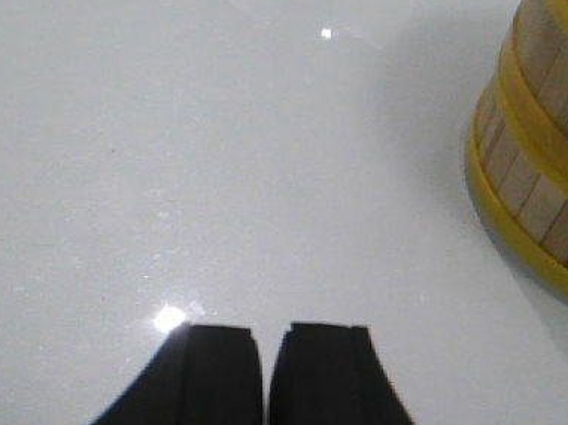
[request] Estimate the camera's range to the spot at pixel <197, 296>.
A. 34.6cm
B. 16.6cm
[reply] A. 34.6cm
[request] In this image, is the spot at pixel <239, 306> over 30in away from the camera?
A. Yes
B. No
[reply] B. No
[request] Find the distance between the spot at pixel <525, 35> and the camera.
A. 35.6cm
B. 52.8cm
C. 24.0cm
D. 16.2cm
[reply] A. 35.6cm
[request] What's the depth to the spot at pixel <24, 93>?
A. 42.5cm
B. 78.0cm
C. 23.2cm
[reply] A. 42.5cm
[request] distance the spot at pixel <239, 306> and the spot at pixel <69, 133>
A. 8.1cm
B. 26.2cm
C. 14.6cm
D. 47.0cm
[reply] C. 14.6cm
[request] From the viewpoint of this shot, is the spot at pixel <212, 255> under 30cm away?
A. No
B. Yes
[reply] A. No
